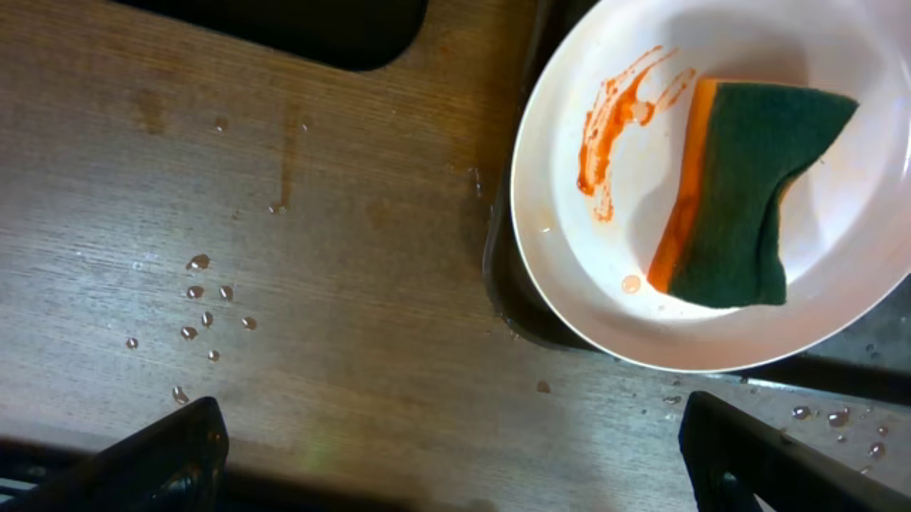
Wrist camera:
1. Seen through the front of a slide of this image, which side holds the sponge, left or right?
right
2. To shove the sponge toward the middle of the image, which side of it do you press on, right or left?
right
